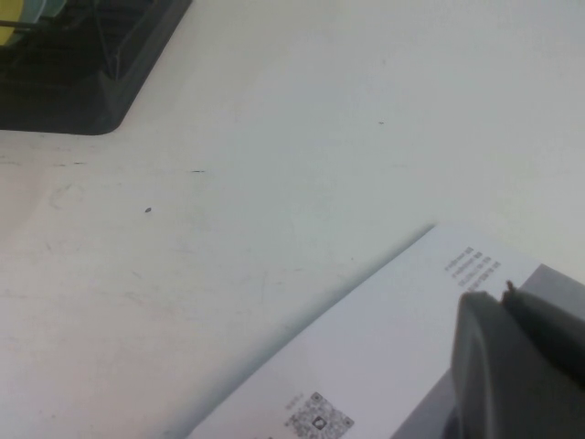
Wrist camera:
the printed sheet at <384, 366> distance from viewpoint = 9.8 inches
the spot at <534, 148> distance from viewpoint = 15.6 inches
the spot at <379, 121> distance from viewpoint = 16.7 inches
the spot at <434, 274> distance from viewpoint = 11.5 inches
